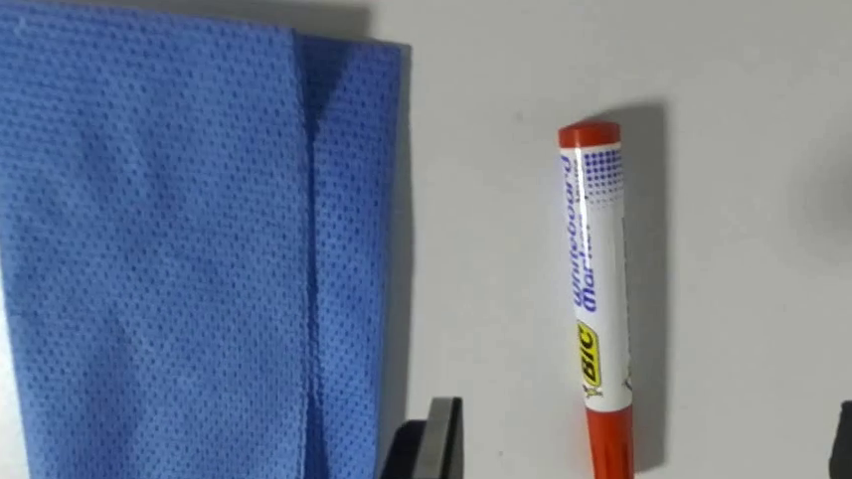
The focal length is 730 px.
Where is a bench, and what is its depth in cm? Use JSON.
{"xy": [778, 310], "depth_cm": 26.4}
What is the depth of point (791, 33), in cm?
23.3
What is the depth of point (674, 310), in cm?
26.3
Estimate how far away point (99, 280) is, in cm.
24.7
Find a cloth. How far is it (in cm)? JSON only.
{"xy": [173, 280], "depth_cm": 24.7}
